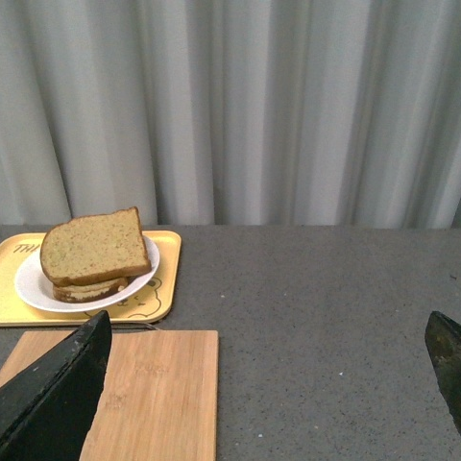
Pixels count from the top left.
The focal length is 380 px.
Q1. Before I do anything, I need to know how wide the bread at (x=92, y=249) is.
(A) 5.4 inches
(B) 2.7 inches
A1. A

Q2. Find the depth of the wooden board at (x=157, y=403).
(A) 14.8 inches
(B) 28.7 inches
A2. A

